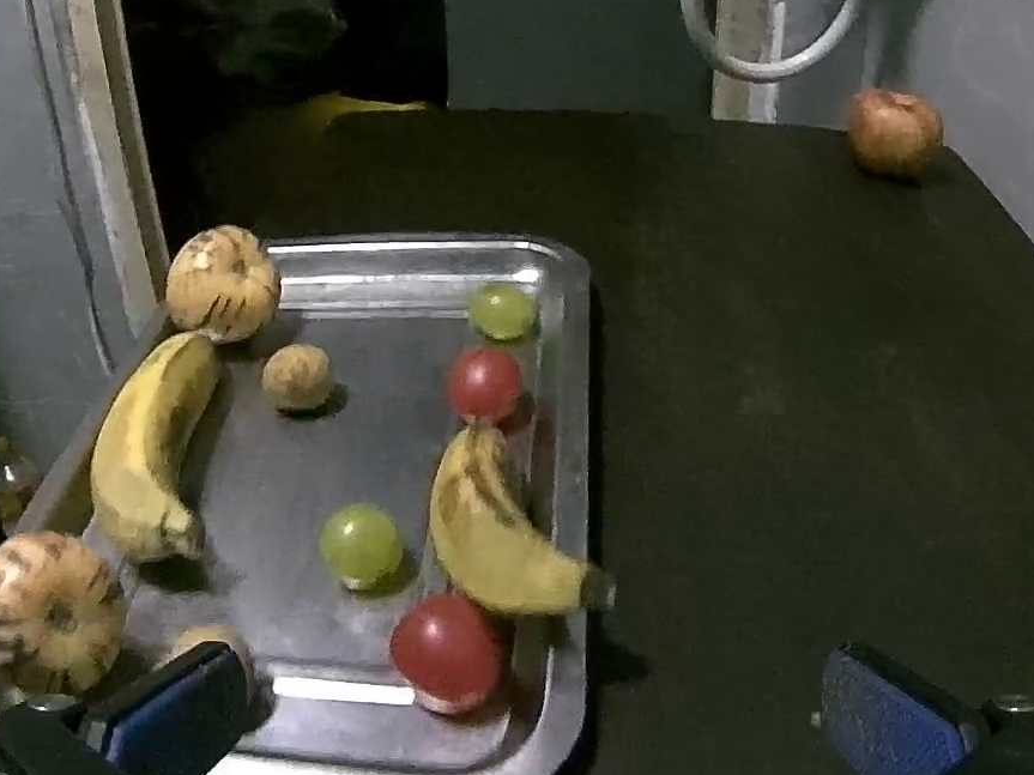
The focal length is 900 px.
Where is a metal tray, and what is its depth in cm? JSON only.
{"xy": [346, 742], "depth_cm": 24.6}
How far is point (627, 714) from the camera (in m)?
0.253
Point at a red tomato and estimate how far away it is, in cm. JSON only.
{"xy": [487, 380], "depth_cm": 34.1}
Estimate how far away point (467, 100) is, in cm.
126.2
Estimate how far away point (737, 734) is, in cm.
24.7
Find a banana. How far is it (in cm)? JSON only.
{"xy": [487, 542], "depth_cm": 25.7}
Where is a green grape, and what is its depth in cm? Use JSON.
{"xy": [360, 542], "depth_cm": 28.2}
